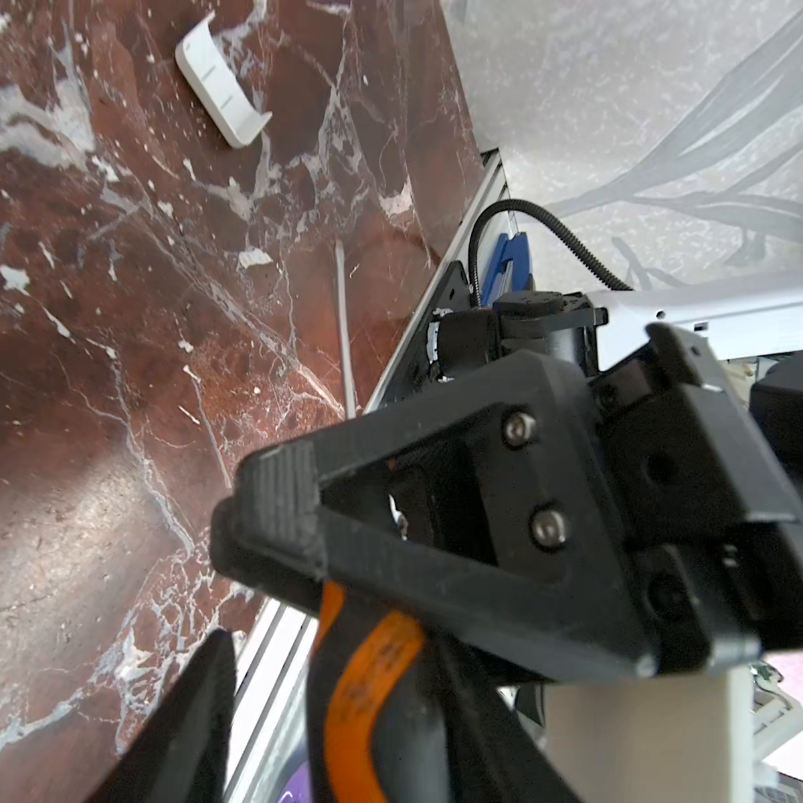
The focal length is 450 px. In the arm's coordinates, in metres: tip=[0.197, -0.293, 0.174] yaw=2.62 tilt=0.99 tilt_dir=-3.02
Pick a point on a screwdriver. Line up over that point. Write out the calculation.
Screwdriver: pixel (359, 688)
Spot straight below the gripper: (44, 542)
Offset right in the picture ~ -0.012 m (measured in the arm's xy plane; from this camera angle, the point appears right of the landing spot)
Offset up in the picture ~ 0.005 m (measured in the arm's xy plane; from this camera angle, the point appears below the landing spot)
Picture right, in the arm's axes = (cos(yaw), sin(yaw)) = (cos(2.62), sin(2.62)) = (-0.867, 0.498)
Picture up, in the arm's axes = (-sin(yaw), cos(yaw)) = (-0.498, -0.867)
Move = offset right * picture right + offset up * picture up = -0.012 * (-0.867, 0.498) + 0.005 * (-0.498, -0.867) = (0.008, -0.010) m
New position = tip + move = (0.197, -0.293) + (0.008, -0.010) = (0.205, -0.303) m
Length of the move = sqrt(0.008**2 + (-0.010)**2) = 0.013 m
Lined up before moving (within 0.02 m)? 0.013 < 0.02, so yes
